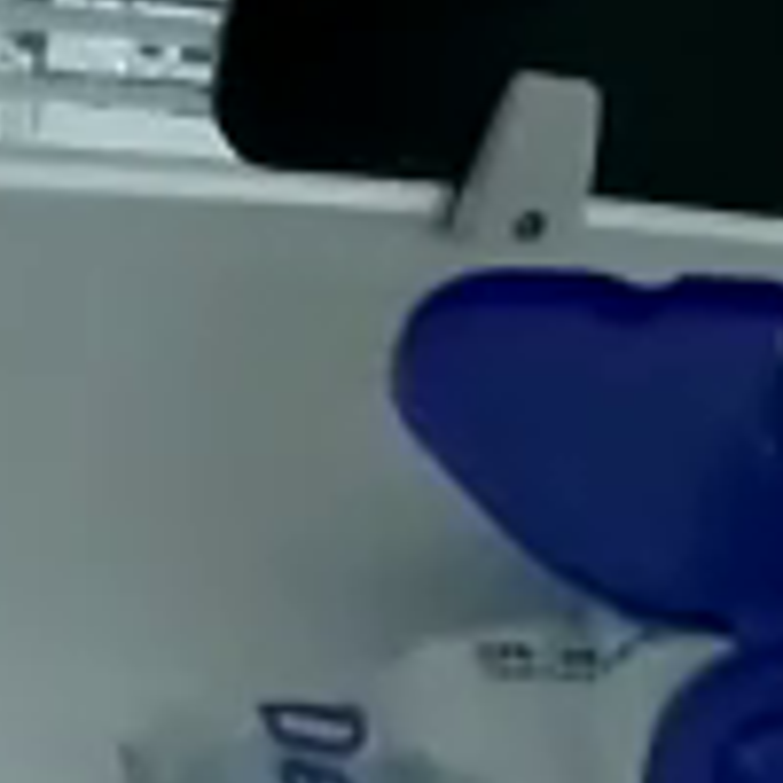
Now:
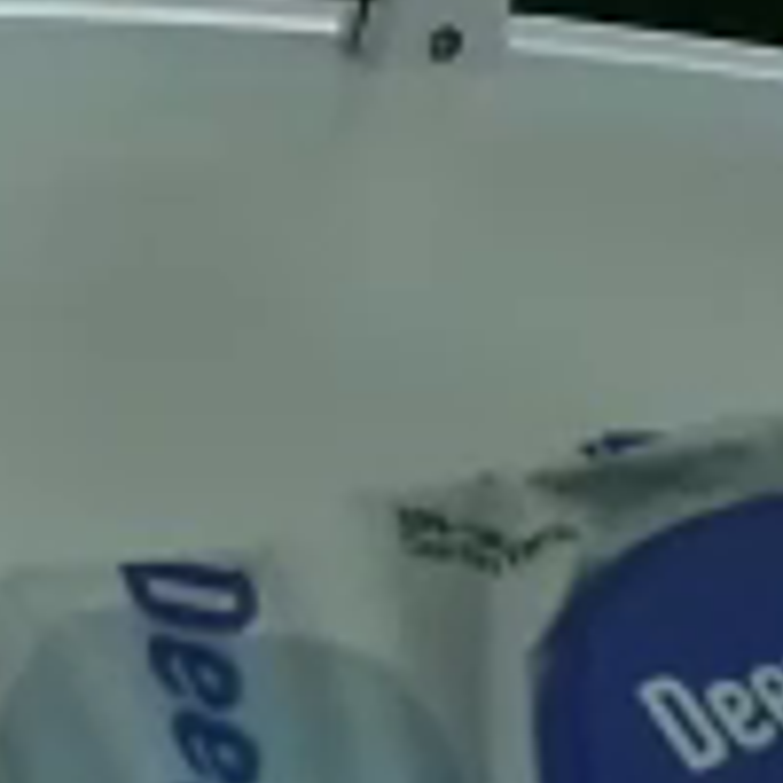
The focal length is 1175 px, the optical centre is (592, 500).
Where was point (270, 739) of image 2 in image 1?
out of view
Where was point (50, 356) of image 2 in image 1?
[185, 524]
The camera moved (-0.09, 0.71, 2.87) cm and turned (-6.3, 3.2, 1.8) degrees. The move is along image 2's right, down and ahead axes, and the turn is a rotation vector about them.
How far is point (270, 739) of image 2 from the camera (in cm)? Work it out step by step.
In image 1: out of view, so can't triangulate
Estimated depth ≈ 11.9 cm
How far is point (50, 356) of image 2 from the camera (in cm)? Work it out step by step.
In image 1: (185, 524)
Lens distortion: too large to triangulate
Estimated depth ≈ 17.8 cm
